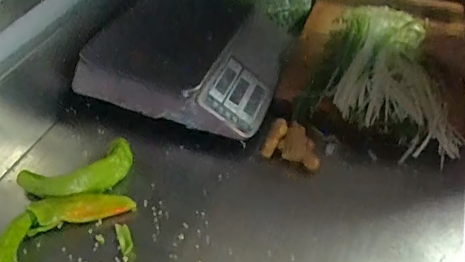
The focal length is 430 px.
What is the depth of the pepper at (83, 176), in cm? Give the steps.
Edges: (25, 192), (133, 154)
True size ≈ 18.0 cm
Size in the image = sqrt((133 - 25)^2 + (192 - 154)^2) = 114 px
Distance from the camera = focal length * true size / size in the image = 430 * 18.0 / 114 = 67.9 cm
